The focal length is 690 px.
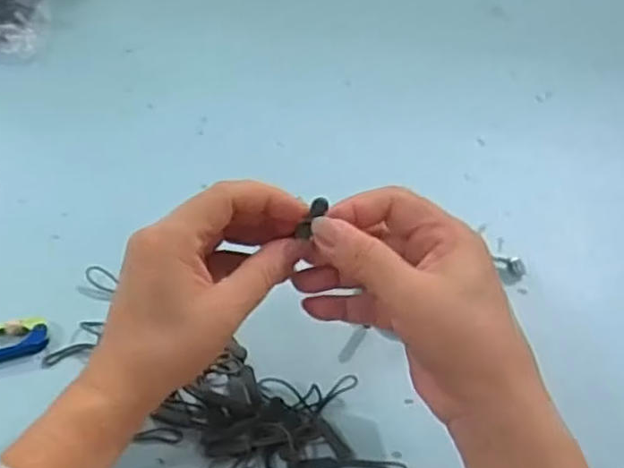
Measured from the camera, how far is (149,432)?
37.3cm

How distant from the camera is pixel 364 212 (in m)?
0.36

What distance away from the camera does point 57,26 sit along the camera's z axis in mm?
590

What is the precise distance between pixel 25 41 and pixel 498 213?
1.343 ft

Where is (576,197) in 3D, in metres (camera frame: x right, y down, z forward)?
(0.192, -0.027, 0.554)

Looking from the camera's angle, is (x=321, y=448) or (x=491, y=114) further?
(x=491, y=114)

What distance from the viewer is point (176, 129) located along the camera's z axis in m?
0.53

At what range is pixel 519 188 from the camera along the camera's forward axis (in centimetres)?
54.8

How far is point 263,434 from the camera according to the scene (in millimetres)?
377

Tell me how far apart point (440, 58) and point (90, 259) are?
14.50 inches

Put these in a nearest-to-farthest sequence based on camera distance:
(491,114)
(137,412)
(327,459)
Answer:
1. (137,412)
2. (327,459)
3. (491,114)

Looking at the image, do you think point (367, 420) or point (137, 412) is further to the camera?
point (367, 420)

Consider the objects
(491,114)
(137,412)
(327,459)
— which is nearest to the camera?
(137,412)

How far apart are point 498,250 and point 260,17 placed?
325 mm

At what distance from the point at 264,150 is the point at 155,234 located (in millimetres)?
220

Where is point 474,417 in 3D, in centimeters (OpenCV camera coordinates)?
(7.0, 8.2, 32.0)

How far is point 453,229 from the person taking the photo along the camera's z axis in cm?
35.1

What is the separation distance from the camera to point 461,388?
31.8cm

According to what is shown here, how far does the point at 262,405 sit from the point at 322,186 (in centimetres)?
19.8

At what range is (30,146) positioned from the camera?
1.632 ft

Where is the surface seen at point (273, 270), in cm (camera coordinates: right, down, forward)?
(-2.0, 1.9, 34.8)
